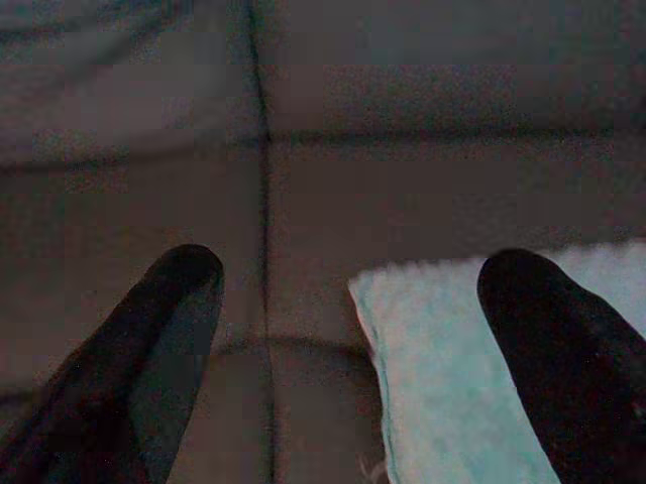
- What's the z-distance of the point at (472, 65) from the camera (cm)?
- The depth is 44.2 centimetres.
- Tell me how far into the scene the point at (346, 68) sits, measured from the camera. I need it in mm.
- The depth is 448 millimetres.
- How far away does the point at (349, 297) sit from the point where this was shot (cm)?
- That's 40.4 centimetres.
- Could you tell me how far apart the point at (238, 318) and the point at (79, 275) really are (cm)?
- Approximately 17.2 centimetres.
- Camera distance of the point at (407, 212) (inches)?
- Its depth is about 17.6 inches.
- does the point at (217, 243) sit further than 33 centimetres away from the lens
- Yes
